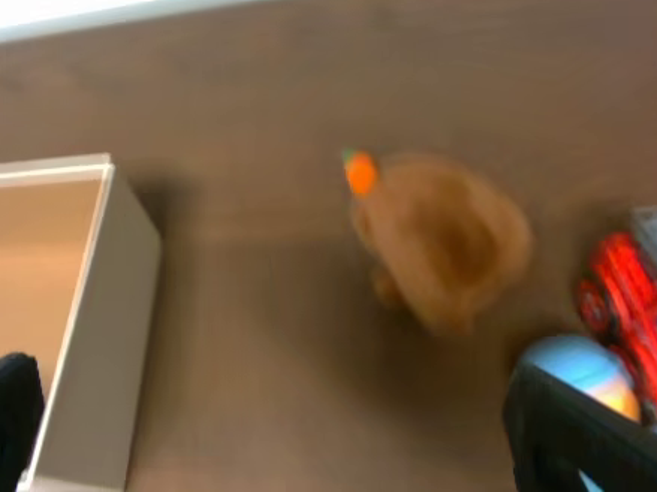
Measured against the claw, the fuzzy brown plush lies right.
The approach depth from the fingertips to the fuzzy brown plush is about 18 centimetres.
